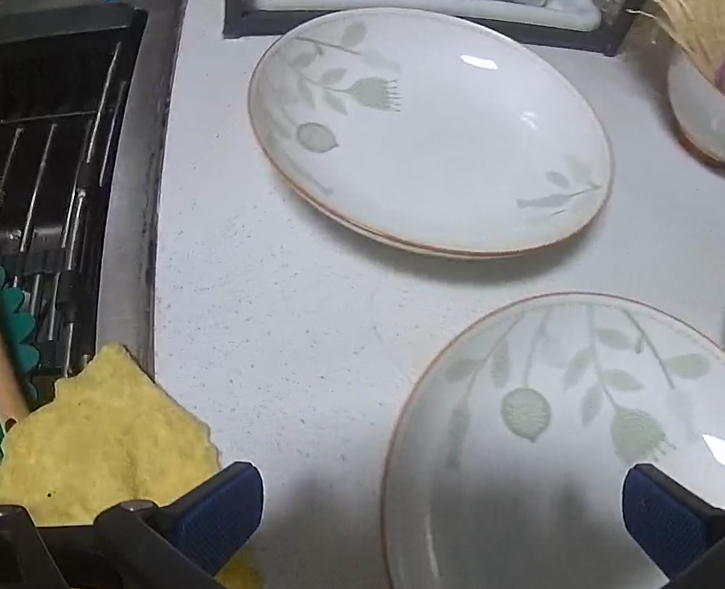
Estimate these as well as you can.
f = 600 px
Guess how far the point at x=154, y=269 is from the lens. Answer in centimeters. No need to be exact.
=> 25 centimeters
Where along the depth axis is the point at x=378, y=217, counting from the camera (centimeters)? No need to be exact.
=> 28 centimeters
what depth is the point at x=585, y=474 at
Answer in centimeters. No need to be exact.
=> 22 centimeters
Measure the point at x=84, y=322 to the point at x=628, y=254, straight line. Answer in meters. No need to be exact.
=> 0.27 meters
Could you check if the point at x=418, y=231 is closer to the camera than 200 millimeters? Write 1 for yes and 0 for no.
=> 0
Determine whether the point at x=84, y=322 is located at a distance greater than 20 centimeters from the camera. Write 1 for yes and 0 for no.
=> 1
